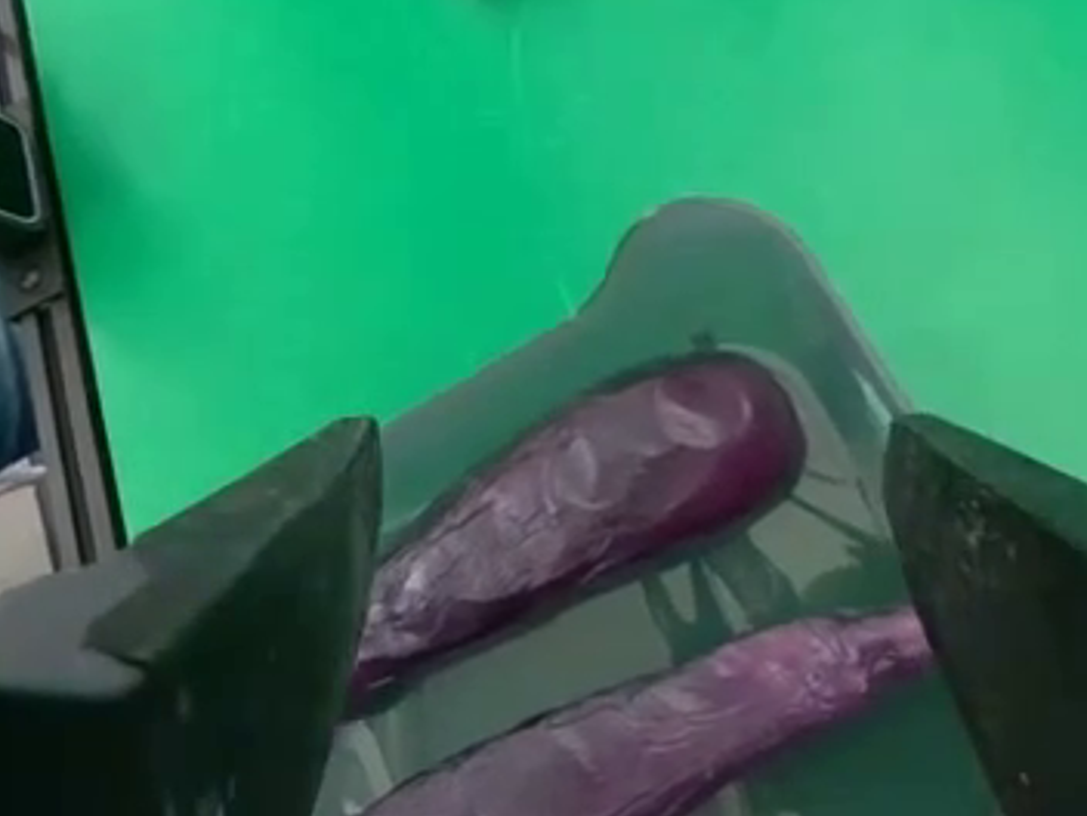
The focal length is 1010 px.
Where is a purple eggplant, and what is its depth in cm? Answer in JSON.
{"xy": [662, 459], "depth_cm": 23.9}
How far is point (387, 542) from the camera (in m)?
0.245
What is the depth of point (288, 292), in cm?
32.2
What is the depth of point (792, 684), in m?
0.221
